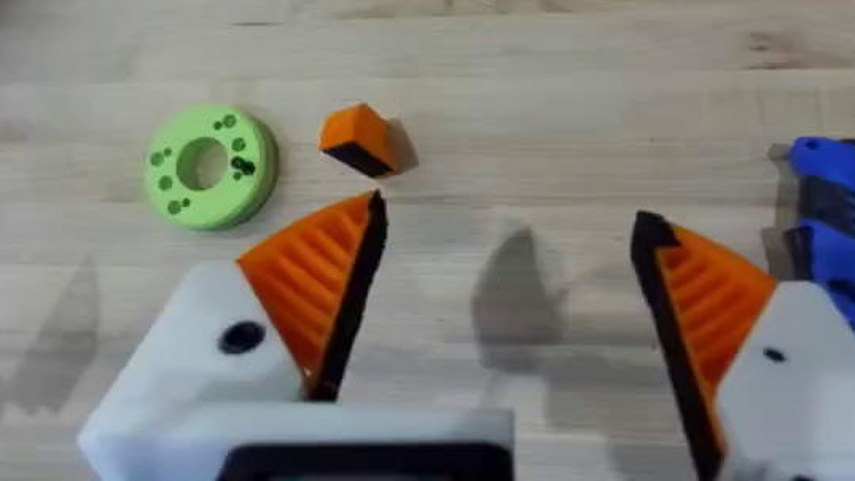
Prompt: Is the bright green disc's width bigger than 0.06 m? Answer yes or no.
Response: Yes

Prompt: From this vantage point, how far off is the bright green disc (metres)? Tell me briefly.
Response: Approximately 0.392 m.

